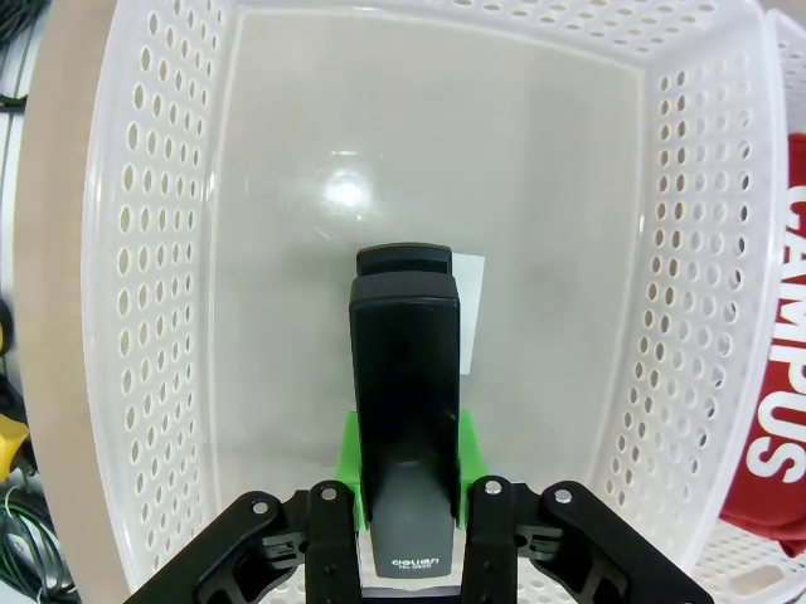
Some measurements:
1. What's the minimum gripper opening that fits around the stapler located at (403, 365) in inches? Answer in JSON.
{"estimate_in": 1.0}
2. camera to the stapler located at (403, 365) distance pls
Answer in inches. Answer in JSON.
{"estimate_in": 4.2}
